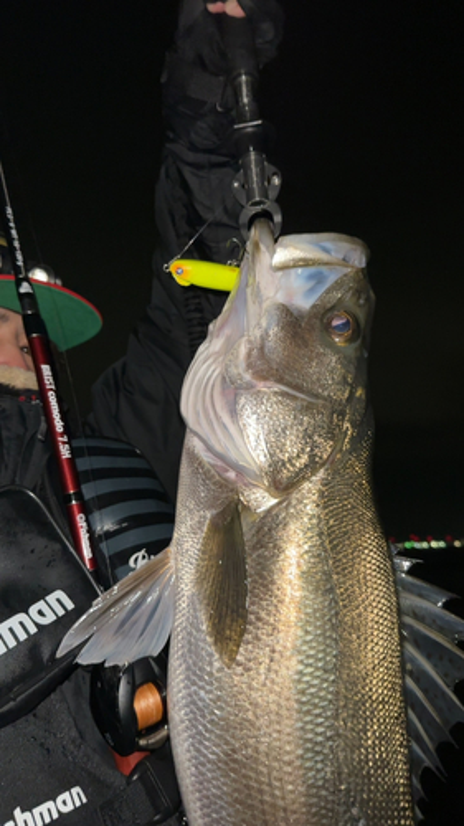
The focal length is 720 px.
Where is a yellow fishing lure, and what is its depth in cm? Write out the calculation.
Pixel: (203, 275)
Opposite edges: (169, 270), (236, 278)
Size in pixels = √((236 - 169)² + (278 - 270)²) = 67 px
Real size ≈ 7.0 cm
Depth = focal length · real size / size in pixels = 720 · 7.0 / 67 = 75.2 cm
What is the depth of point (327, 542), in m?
0.575
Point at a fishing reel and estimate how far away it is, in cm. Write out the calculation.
Pixel: (131, 704)
Opposite edges: (131, 663), (131, 754)
Size in pixels = 754 - 663 = 91 px
Real size ≈ 7.8 cm
Depth = focal length · real size / size in pixels = 720 · 7.8 / 91 = 61.7 cm
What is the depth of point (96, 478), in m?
0.818
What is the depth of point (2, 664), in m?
0.632
